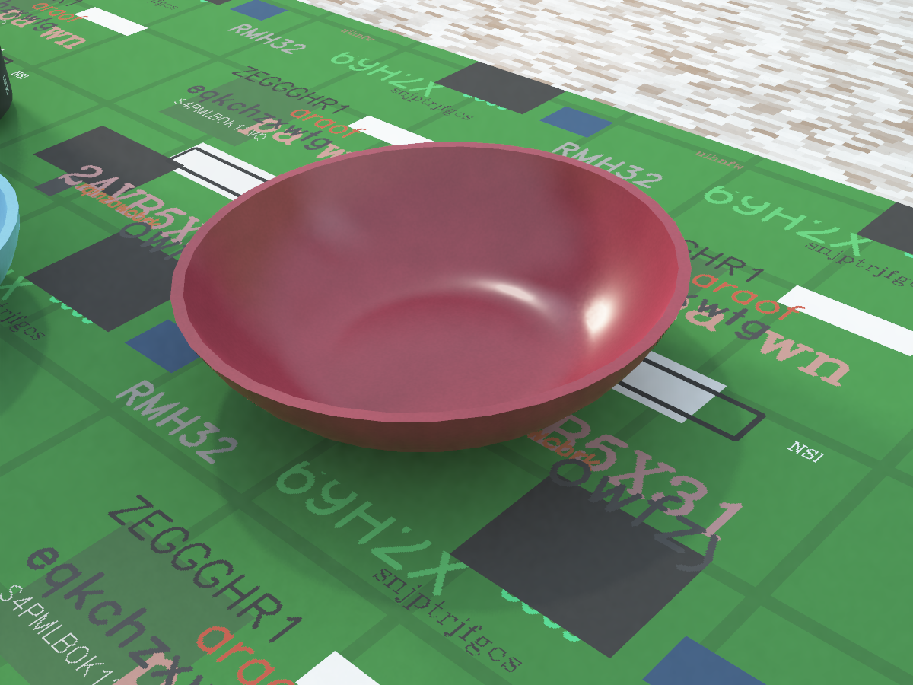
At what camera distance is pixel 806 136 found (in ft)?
6.30

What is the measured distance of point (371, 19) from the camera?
7.808 feet

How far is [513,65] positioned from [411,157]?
187.4 centimetres

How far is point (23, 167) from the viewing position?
428 millimetres

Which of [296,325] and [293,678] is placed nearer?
[293,678]

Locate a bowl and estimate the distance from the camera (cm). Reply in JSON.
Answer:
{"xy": [431, 292], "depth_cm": 34.8}

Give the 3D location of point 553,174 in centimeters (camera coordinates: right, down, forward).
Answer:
(2.6, -4.6, 34.8)

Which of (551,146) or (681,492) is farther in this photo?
(551,146)

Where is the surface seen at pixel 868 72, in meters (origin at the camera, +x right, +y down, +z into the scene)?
(0.676, -0.443, 2.096)

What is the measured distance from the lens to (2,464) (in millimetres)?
303

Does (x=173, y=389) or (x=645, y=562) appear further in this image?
(x=173, y=389)

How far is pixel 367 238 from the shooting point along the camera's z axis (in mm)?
354

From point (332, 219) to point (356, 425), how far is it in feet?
0.34

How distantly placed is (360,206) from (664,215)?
0.09 metres

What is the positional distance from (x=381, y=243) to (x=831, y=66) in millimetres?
1929

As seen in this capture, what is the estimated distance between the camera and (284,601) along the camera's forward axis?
0.26m

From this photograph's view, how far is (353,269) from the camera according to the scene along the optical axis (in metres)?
0.35

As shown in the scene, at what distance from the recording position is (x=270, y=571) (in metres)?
0.27
